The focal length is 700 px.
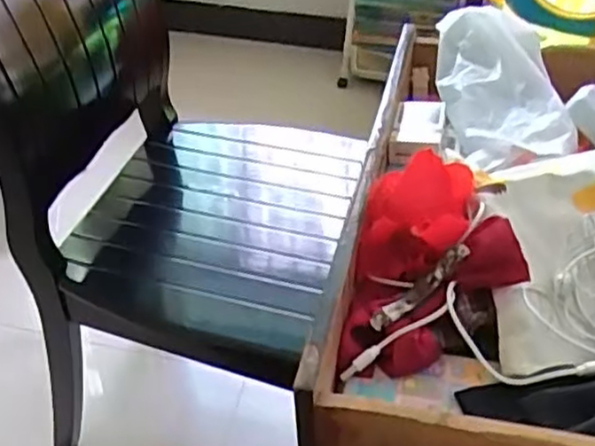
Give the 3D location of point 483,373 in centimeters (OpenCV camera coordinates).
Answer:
(12.2, 9.9, 46.7)

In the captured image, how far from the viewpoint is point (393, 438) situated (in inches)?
16.08

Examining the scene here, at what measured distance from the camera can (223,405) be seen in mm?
1366

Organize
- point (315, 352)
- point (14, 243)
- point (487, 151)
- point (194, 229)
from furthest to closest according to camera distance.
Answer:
point (194, 229), point (14, 243), point (487, 151), point (315, 352)

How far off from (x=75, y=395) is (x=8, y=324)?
41.5 cm

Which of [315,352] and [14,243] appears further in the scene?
[14,243]

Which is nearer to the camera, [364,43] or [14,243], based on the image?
[14,243]

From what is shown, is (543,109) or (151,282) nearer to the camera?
(543,109)

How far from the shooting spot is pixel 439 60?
728 millimetres

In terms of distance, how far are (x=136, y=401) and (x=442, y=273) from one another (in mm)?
1062

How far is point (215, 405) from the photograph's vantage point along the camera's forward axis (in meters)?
1.369

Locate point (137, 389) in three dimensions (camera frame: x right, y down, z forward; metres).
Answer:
(-0.322, 0.334, 1.389)

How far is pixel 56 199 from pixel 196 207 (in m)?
0.208

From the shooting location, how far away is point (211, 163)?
1051 millimetres

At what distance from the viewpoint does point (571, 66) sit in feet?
2.446

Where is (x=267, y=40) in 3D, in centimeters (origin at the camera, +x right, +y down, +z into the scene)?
(-9.6, -57.2, 218.8)

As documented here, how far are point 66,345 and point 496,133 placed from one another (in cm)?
61.4

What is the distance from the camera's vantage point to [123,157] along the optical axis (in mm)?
1011

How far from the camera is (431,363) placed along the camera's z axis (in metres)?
0.478

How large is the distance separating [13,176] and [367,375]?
1.722ft

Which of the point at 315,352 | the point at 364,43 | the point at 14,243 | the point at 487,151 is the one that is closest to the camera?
the point at 315,352

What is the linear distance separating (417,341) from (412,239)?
8.8 centimetres

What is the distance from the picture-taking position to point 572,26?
119.9 cm
